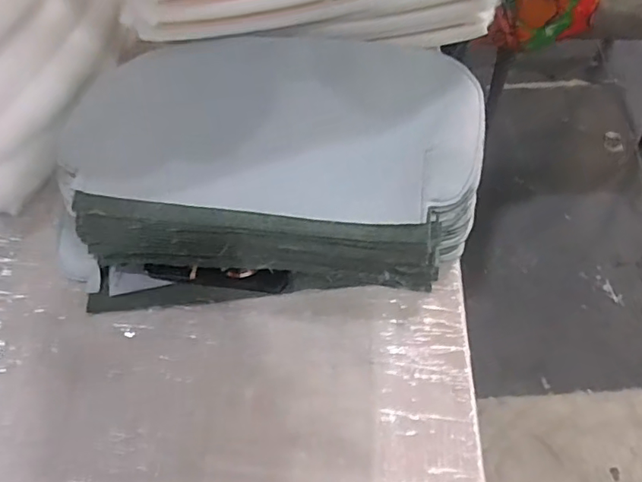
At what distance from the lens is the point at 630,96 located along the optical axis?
5.155 feet

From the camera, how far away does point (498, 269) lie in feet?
4.667

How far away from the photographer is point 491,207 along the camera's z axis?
147.3 centimetres

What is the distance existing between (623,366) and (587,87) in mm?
866

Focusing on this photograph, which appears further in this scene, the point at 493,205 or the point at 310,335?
the point at 493,205

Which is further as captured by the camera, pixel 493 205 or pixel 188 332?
pixel 493 205

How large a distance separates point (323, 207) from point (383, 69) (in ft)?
0.601

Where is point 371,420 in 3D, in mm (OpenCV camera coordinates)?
(50, 174, 521)

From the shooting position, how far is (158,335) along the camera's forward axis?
589 mm

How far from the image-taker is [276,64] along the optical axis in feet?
2.171

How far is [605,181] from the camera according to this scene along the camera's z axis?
4.796ft

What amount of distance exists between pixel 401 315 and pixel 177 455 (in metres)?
0.263

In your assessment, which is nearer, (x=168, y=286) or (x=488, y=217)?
(x=168, y=286)

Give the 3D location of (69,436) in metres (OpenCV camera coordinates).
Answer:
(-0.250, 0.194, 0.550)

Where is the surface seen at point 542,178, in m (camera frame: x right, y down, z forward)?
(0.626, -0.177, 1.496)

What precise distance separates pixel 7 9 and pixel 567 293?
128.3 cm

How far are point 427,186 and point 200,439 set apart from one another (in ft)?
1.103

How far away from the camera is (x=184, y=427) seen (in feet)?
1.766

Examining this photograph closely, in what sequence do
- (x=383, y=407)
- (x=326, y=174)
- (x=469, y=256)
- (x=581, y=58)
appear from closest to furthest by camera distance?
(x=383, y=407), (x=326, y=174), (x=469, y=256), (x=581, y=58)

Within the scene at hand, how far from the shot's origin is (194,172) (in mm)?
609

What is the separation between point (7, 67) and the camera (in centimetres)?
60.1

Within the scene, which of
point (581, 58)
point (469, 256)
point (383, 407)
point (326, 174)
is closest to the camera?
point (383, 407)

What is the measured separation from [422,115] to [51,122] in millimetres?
443
